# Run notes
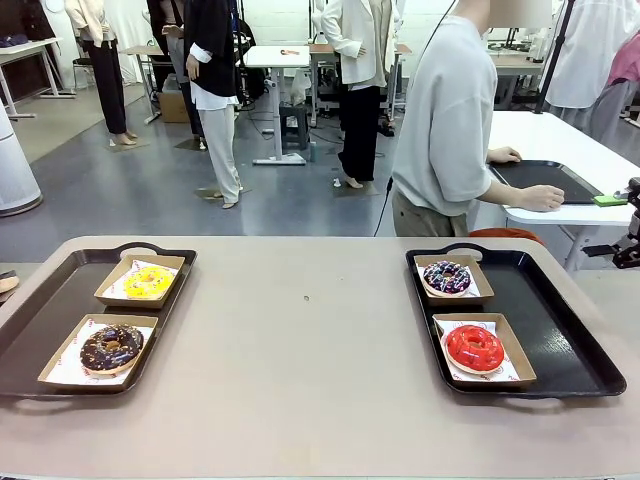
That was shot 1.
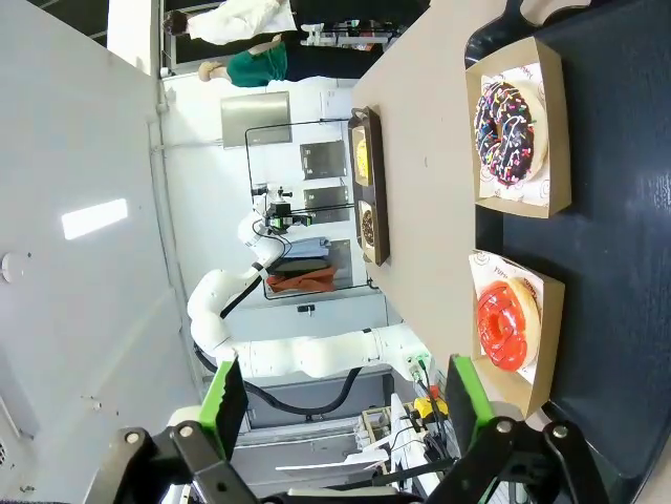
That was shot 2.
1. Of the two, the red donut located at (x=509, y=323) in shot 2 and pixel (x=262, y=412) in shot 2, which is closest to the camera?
the red donut located at (x=509, y=323) in shot 2
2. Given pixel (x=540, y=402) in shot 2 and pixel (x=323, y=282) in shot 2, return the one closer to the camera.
pixel (x=540, y=402) in shot 2
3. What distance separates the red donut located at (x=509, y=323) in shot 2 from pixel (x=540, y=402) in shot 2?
0.08 m
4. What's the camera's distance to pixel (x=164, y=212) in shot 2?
3.81 m
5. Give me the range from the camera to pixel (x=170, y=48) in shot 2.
3.48 m
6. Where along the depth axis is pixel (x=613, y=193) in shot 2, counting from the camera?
0.22 m
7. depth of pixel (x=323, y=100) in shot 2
3.88 m
